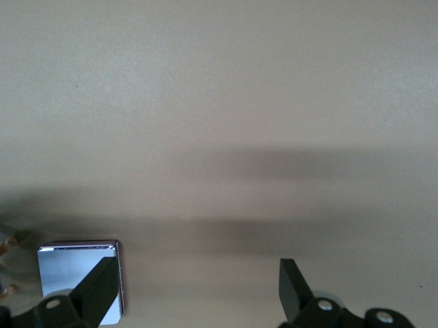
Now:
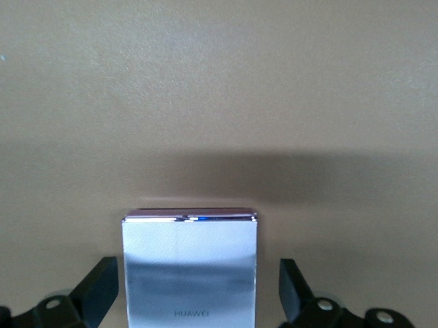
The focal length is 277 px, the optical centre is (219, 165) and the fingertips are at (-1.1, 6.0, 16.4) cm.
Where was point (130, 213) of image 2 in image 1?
[44, 244]
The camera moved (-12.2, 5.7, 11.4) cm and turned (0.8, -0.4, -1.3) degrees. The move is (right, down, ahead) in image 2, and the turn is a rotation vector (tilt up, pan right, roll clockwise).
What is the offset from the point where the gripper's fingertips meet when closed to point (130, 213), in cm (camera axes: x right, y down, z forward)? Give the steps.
Same point in image 1: (44, 244)
Lens distortion: small
With the camera's turn undone = (44, 244) rotated by (-0.8, 0.4, 1.3) degrees = (44, 244)
Parallax in x = 44 − 130 = -86 px
Pixels from centre = 44 − 219 = -175 px
Depth = (focal length × move right − pixels from centre × move ahead) / parallax = (277 × (-12.2) − (-175) × 11.4) / (-86) = (-3379.4 − (-1995)) / (-86) = -1384.4 / (-86) = 16.1 cm
Right of the camera = (x − centre x) × depth / focal length = (130 − 219) × 16.1 / 277 = -5.2 cm
Down from the camera = (y − centre y) × depth / focal length = (213 − 165) × 16.1 / 277 = 2.8 cm
From the fingertips = (right, down, depth) − fingertips = (-5.2, 2.8, 16.1) − (-1.1, 6.0, 16.4) = (-4.1, -3.2, -0.3) cm
Is that point where the fingertips would close? no
